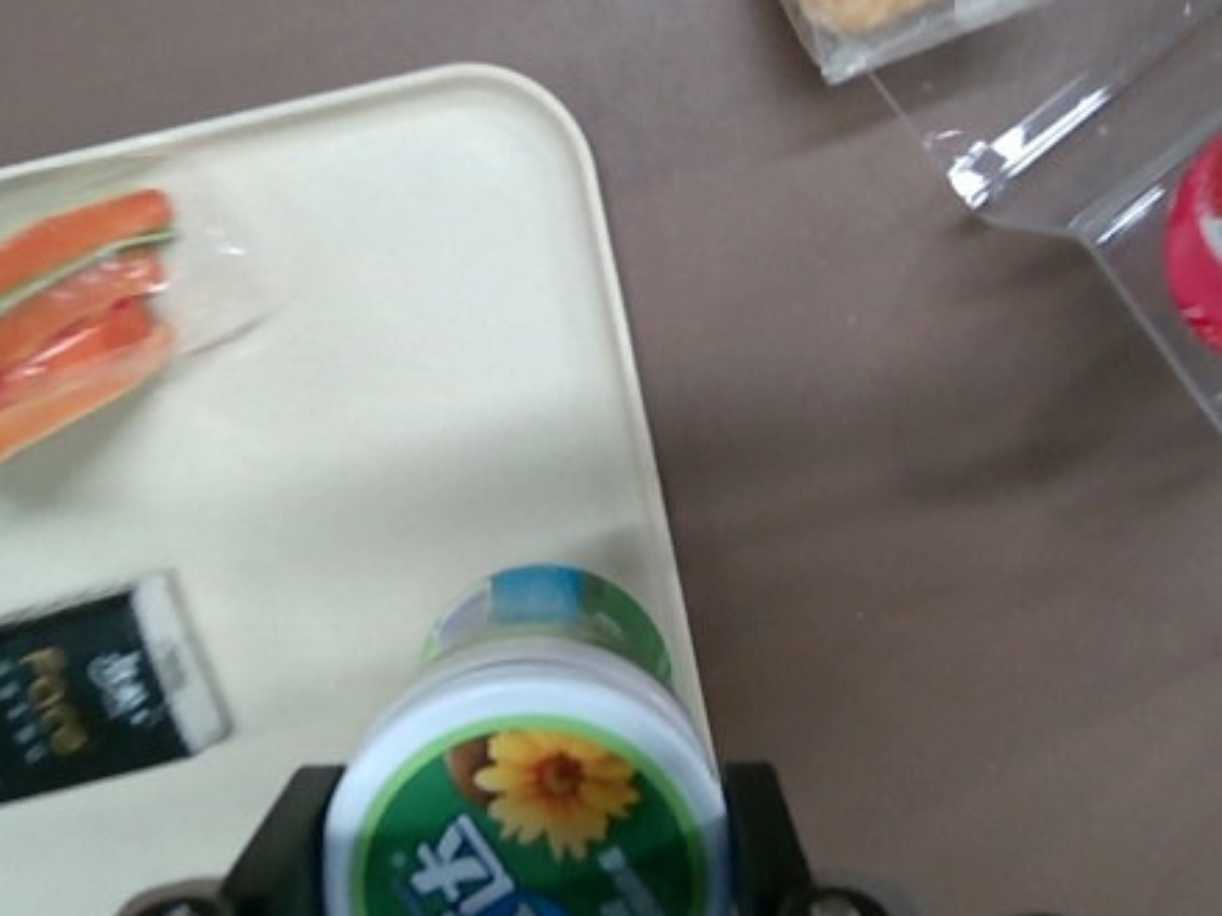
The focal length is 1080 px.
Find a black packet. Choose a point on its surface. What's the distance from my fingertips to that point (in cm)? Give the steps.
Where the fingertips would meet: at (543, 804), depth ≈ 15.5 cm
Black packet: at (76, 691), depth ≈ 30.7 cm
Forward = object depth − fingertip depth = 30.7 − 15.5 = 15.2 cm
Right of the fingertips ≈ -14.4 cm
Down from the fingertips ≈ 2.0 cm
Total distance = √(forward² + right² + down²) = √(15.2² + (-14.4)² + 2.0²) = 21.0 cm
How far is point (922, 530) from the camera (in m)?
0.32
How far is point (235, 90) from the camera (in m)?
0.30
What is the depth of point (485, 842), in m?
0.14
